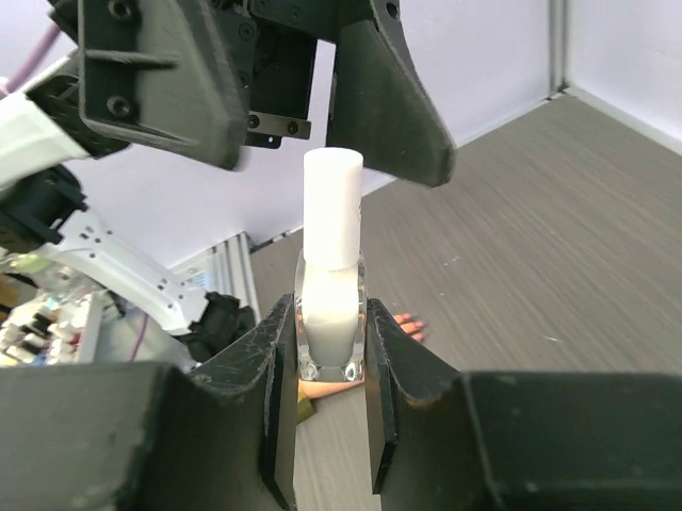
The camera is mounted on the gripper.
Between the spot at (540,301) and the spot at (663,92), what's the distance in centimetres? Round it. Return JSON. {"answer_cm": 41}
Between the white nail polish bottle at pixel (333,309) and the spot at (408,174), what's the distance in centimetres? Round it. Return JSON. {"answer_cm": 6}
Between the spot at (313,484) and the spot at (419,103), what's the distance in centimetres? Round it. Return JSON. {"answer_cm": 50}
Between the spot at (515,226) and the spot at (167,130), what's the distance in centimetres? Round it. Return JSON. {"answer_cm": 61}
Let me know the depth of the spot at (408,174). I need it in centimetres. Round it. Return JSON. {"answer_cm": 14}
